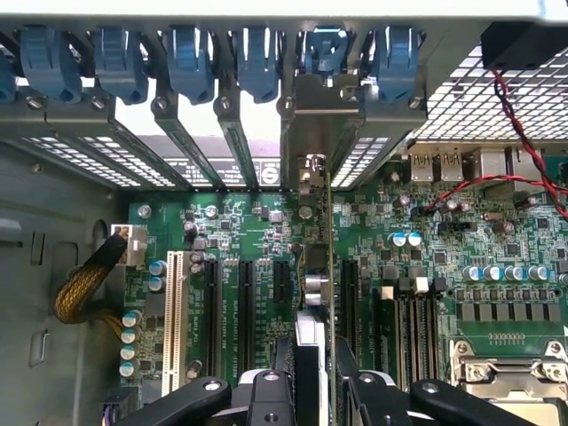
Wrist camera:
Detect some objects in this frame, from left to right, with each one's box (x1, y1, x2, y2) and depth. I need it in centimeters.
blue plastic latch: [20, 26, 83, 104]; 9.8 cm
blue plastic latch: [95, 28, 148, 105]; 9.8 cm
cylindrical capacitor: [119, 359, 140, 378]; 19.8 cm
cylindrical capacitor: [121, 326, 141, 344]; 20.0 cm
cylindrical capacitor: [122, 310, 142, 327]; 20.3 cm
cylindrical capacitor: [148, 260, 167, 276]; 20.8 cm
cylindrical capacitor: [148, 276, 166, 292]; 20.6 cm
white PCI slot: [162, 251, 190, 397]; 20.2 cm
blue plastic latch: [165, 26, 215, 105]; 9.7 cm
black PCIe slot: [203, 260, 222, 376]; 21.0 cm
blue plastic latch: [235, 28, 279, 104]; 10.1 cm
black PCIe slot: [237, 261, 256, 376]; 21.1 cm
blue plastic latch: [304, 27, 349, 76]; 10.1 cm
black RAM slot: [340, 260, 359, 362]; 20.9 cm
blue plastic latch: [371, 27, 419, 103]; 9.8 cm
cylindrical capacitor: [388, 233, 406, 248]; 21.2 cm
cylindrical capacitor: [462, 266, 480, 281]; 21.0 cm
cylindrical capacitor: [504, 266, 523, 281]; 21.1 cm
cylindrical capacitor: [528, 265, 548, 280]; 20.9 cm

